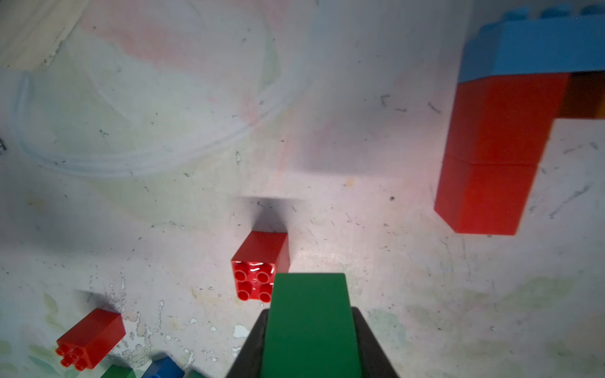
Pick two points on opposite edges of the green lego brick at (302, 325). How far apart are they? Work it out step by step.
Actual size ≈ 3.0 cm
Edge pixels: (267, 325), (354, 325)
Apparent size = 354 - 267 = 87 px
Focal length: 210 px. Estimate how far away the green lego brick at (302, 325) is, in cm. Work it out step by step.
Depth = focal length · actual size / apparent size = 210 · 3.0 / 87 = 7.2 cm
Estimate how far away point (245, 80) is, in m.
0.146
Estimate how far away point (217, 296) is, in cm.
21.3
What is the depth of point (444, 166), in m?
0.142
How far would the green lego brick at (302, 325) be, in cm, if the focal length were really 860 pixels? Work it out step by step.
Depth = focal length · actual size / apparent size = 860 · 3.0 / 87 = 29.7 cm
